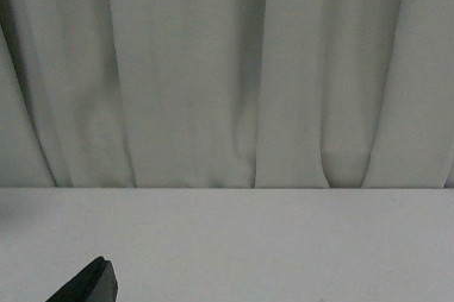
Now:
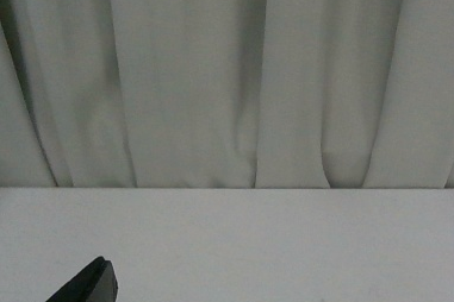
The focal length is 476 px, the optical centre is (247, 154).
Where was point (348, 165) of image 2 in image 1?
[347, 165]
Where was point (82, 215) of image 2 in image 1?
[82, 216]
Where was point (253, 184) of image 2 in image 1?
[252, 184]
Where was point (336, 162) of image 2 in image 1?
[335, 162]
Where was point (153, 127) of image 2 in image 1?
[152, 127]
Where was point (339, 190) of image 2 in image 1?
[338, 190]
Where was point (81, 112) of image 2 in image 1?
[80, 112]
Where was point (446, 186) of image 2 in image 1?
[445, 185]
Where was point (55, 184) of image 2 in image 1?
[54, 184]
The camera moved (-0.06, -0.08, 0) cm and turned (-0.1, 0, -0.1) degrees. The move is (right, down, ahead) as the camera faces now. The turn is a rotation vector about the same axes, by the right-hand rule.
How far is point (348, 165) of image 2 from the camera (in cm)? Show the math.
In image 1: (347, 165)
Lens distortion: small
With the camera's turn undone = (347, 165) rotated by (0.1, 0, 0.1) degrees = (347, 164)
Shift in x = 347 - 348 = -1 px, too small to triangulate
Depth by eye ~ 55.2 cm
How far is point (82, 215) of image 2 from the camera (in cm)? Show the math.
In image 1: (82, 216)
Lens distortion: small
With the camera's turn undone = (82, 216) rotated by (0.1, 0, 0.1) degrees = (82, 215)
Shift in x = 82 - 82 = 0 px, too small to triangulate
Depth by eye ~ 53.6 cm
